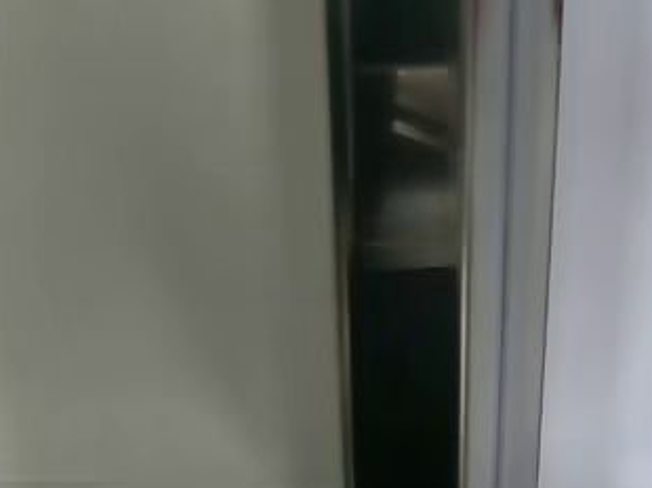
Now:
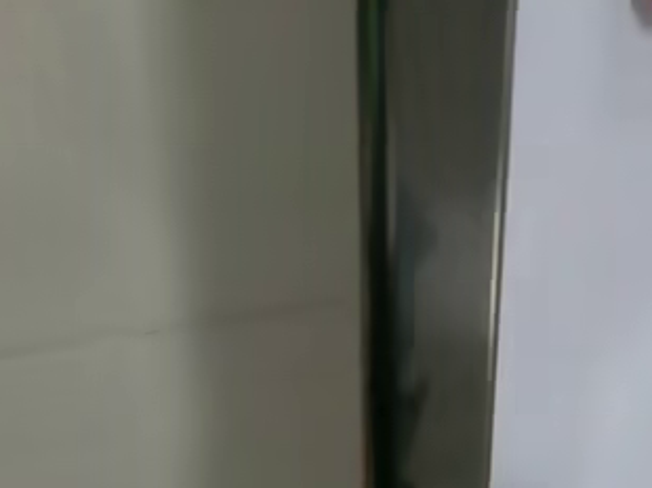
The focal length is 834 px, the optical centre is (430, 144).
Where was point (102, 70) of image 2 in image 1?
out of view
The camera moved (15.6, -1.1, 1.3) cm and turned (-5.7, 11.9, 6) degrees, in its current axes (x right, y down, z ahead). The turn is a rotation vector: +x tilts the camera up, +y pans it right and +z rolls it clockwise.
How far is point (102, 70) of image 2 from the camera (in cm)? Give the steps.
In image 1: out of view, so can't triangulate
Depth ≈ 11.6 cm
